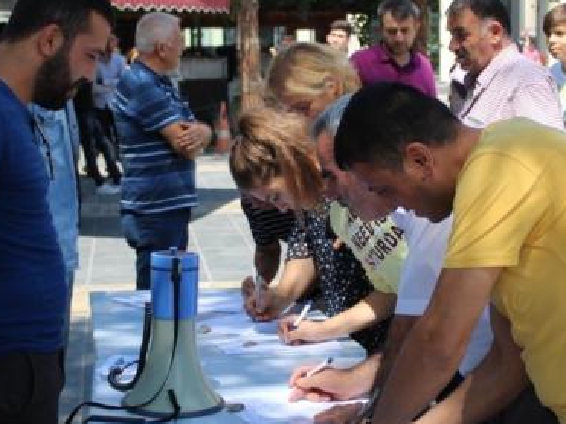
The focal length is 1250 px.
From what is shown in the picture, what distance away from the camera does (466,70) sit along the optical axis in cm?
583

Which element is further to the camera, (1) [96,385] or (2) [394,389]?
(1) [96,385]

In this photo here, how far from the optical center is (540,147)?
2.05m

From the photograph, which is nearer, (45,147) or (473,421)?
(473,421)

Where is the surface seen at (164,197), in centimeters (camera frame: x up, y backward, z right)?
(6, -513, -49)

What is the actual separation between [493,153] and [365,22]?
74.8 ft

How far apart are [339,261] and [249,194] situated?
31 cm

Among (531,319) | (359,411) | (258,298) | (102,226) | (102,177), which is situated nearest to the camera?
(531,319)

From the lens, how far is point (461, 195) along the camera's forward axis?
200cm

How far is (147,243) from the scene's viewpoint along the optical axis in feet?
16.9

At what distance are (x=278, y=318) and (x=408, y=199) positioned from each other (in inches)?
68.7

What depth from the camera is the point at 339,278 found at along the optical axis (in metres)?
3.43

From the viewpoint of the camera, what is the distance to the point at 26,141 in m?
2.65

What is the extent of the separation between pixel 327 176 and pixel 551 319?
101 cm

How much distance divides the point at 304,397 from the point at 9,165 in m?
0.91

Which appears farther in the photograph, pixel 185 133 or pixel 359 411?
pixel 185 133

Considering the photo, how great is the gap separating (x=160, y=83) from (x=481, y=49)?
1368 millimetres

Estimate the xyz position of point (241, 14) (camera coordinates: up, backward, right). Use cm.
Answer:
(276, -1758, -57)

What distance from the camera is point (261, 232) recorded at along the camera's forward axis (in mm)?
4138

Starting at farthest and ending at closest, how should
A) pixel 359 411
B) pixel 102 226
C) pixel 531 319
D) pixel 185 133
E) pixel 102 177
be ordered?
pixel 102 177 > pixel 102 226 > pixel 185 133 > pixel 359 411 > pixel 531 319

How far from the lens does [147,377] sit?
2894 mm

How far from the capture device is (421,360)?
6.84 ft

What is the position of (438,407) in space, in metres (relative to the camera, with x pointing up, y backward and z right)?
(-0.38, -2.41, 0.30)
